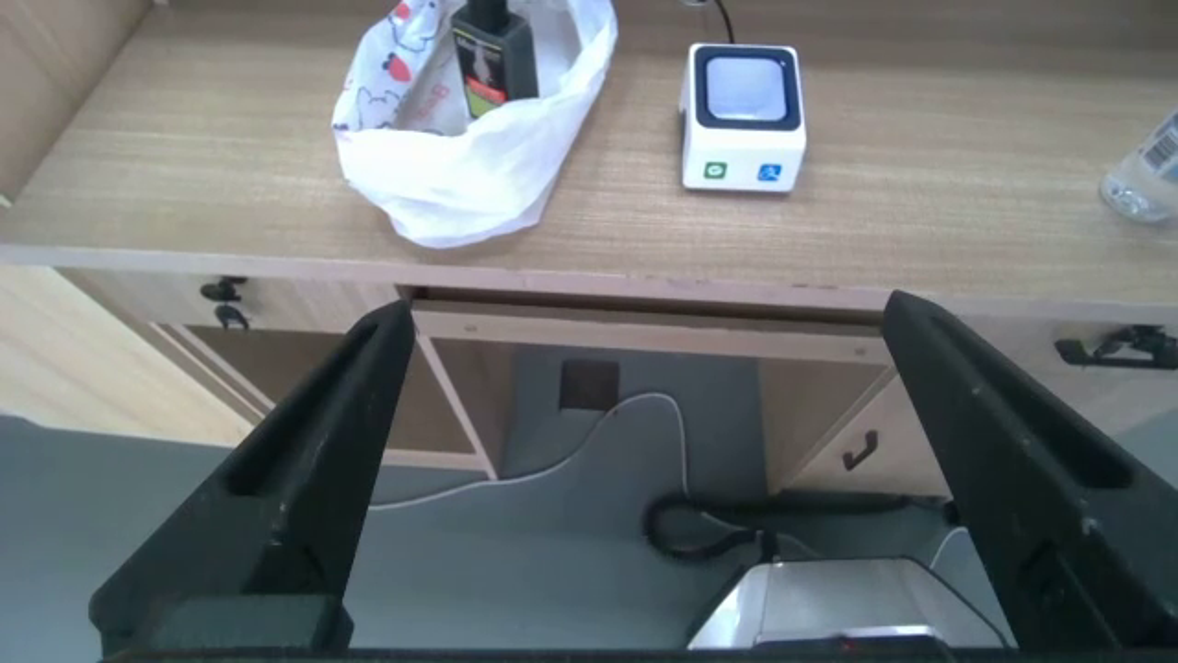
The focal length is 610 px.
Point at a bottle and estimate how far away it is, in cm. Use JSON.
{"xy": [492, 30], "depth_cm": 47.4}
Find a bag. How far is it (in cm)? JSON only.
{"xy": [451, 172], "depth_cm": 43.0}
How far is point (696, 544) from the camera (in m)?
1.079
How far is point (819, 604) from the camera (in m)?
0.815
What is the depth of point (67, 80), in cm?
57.9
